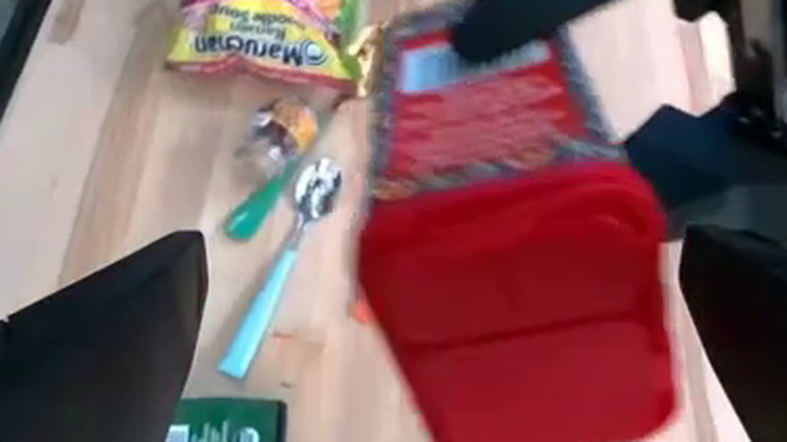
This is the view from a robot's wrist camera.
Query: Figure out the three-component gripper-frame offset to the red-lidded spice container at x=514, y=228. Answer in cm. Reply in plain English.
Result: Relative to the gripper's fingertips, the red-lidded spice container is positioned 0.6 cm right, 1.1 cm up and 0.7 cm back.
